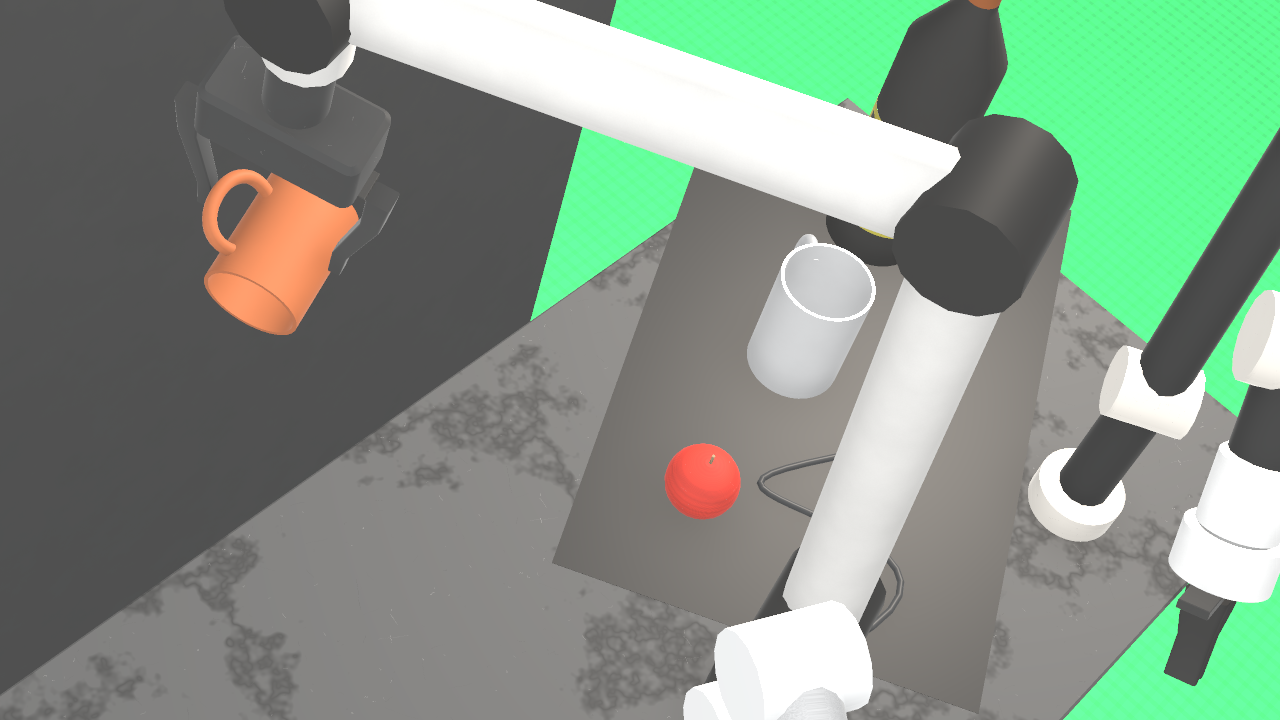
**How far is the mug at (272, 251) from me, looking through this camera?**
The depth is 133 centimetres.

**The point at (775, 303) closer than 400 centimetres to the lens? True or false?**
true

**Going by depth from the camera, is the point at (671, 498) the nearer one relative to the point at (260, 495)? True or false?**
true

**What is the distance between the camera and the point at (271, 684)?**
I'd say 140 centimetres.

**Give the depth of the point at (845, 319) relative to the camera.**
Roughly 156 centimetres from the viewpoint.

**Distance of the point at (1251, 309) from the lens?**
The camera is 117 centimetres from the point at (1251, 309).

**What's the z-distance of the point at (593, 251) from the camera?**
Maybe 291 centimetres.

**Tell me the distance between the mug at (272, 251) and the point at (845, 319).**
48 centimetres or so.

